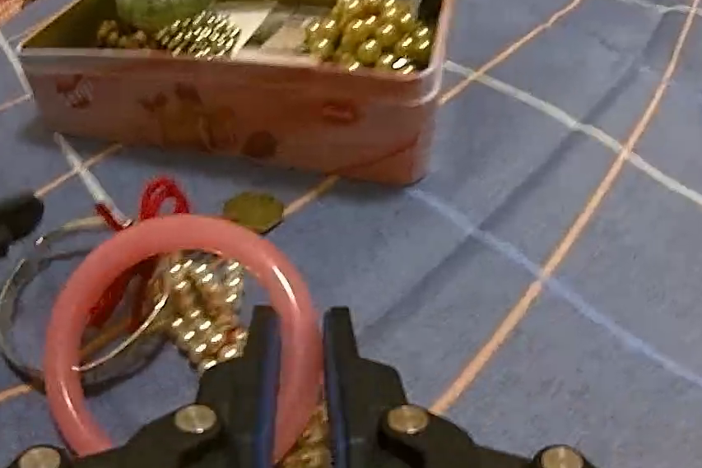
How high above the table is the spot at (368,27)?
3.0cm

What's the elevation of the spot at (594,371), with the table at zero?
0.0cm

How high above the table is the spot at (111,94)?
2.9cm

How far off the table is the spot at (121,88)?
3.2cm

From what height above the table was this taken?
13.5cm

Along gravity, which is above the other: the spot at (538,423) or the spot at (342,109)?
the spot at (342,109)

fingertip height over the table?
1.9cm

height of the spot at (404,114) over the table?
3.2cm

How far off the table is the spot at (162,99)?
2.8cm

